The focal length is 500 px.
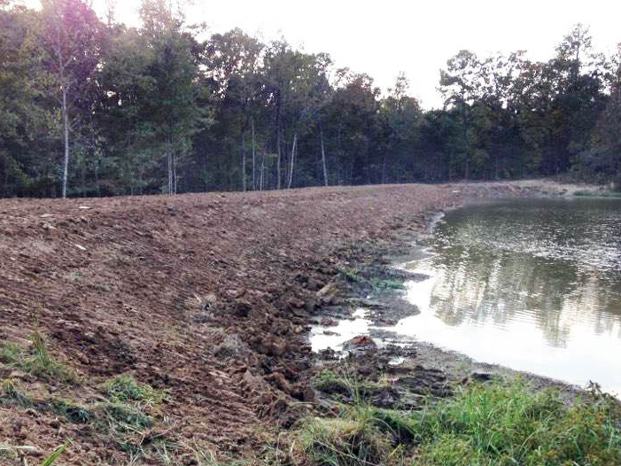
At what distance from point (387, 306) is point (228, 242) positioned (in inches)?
154

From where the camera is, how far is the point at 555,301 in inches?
419

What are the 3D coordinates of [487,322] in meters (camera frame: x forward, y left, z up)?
(9.18, -3.24, -1.64)

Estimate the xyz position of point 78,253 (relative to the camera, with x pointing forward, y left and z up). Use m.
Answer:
(7.40, 3.43, -0.31)

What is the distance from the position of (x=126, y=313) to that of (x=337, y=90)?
4868cm

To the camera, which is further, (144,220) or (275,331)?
(144,220)

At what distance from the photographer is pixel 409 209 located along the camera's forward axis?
29959 millimetres

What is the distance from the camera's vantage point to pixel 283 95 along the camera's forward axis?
128 ft

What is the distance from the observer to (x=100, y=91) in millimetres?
24732

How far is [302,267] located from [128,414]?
324 inches

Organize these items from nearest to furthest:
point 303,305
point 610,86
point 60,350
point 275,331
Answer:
point 60,350
point 275,331
point 303,305
point 610,86

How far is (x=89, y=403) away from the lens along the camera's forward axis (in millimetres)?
3732

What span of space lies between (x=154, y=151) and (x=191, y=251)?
57.9ft

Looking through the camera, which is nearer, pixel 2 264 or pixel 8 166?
pixel 2 264

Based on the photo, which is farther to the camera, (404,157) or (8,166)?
(404,157)

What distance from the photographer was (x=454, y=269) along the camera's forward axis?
1406 centimetres

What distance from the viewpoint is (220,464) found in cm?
353

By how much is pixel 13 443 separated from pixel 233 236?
367 inches

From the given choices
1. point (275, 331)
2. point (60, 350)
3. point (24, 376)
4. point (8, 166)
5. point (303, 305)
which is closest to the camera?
point (24, 376)

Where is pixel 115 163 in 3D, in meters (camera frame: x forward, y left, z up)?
(23.77, 9.26, 3.31)

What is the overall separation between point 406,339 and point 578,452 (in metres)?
4.18

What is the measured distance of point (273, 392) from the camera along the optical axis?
522 centimetres

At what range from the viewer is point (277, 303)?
9.03 m
